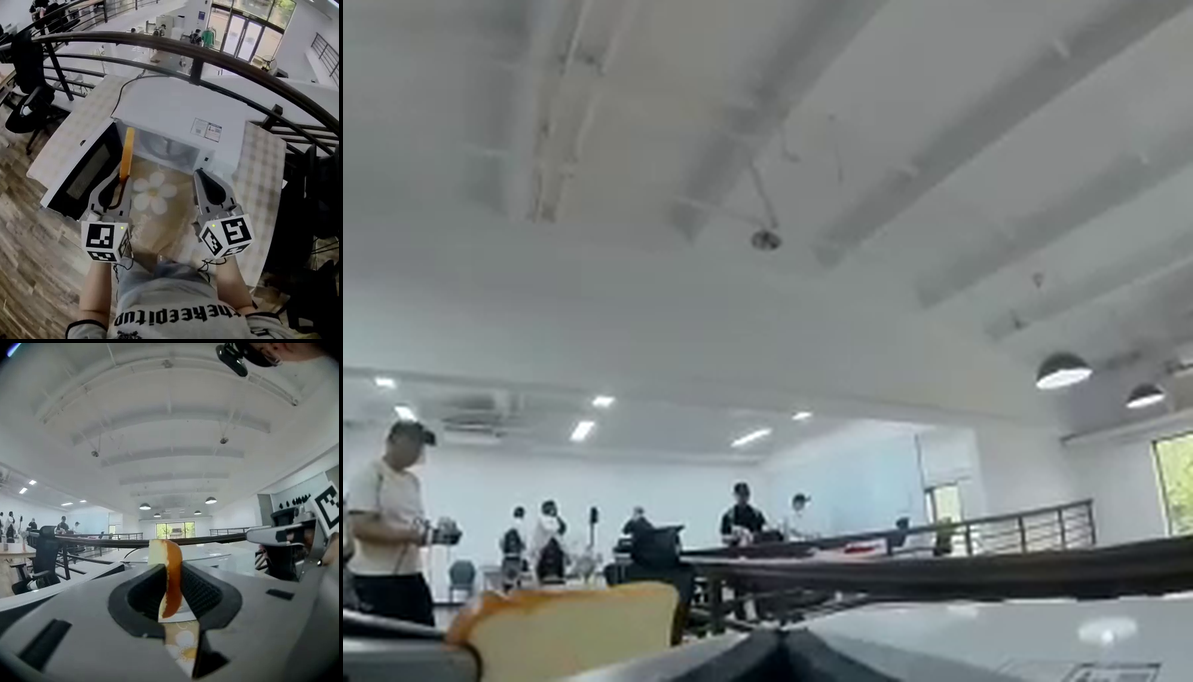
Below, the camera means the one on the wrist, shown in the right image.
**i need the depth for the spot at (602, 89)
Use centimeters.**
About 240.0 cm

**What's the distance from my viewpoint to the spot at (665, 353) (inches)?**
About 144.8 in

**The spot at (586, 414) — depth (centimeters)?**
About 521.0 cm

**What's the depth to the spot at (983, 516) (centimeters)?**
About 475.4 cm

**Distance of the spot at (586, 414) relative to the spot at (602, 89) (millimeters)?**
About 3811 mm

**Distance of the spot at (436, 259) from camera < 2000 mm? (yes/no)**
No

